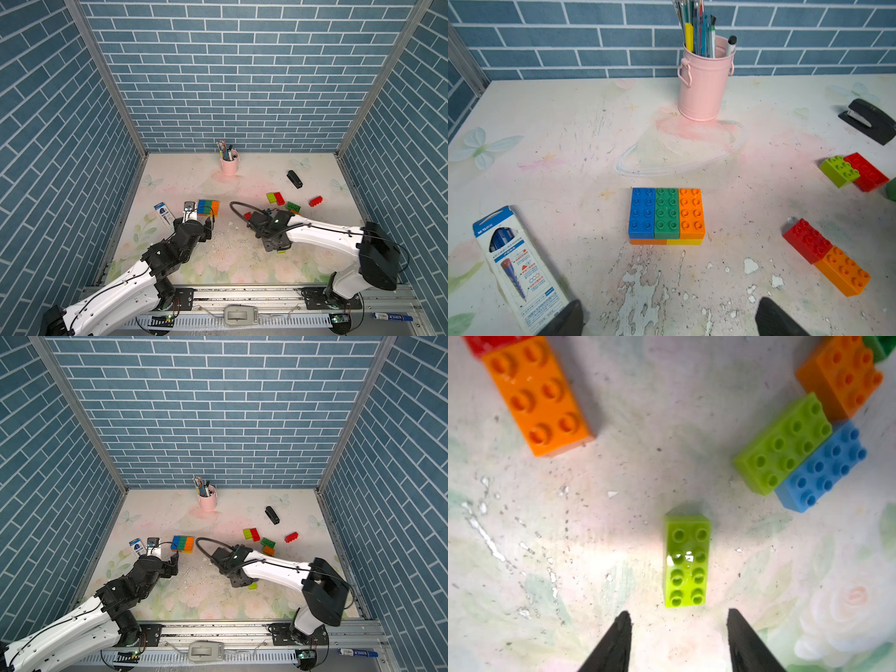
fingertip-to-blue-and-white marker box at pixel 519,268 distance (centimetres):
23.3
